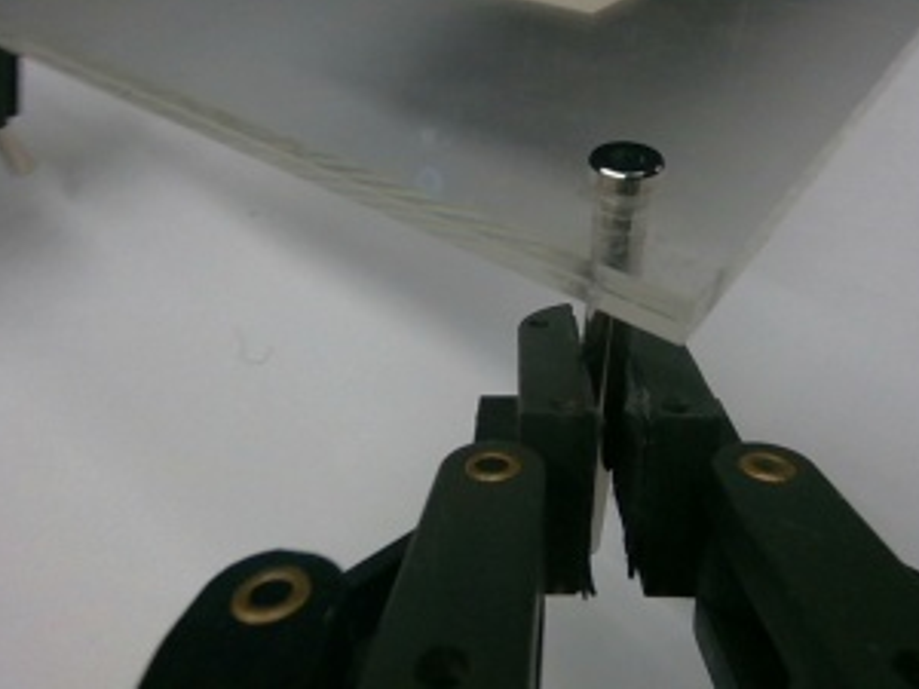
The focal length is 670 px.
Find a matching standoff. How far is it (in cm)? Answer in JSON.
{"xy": [623, 209], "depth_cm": 7.1}
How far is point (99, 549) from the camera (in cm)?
14.7
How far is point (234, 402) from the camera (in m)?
0.166
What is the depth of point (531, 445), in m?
0.073
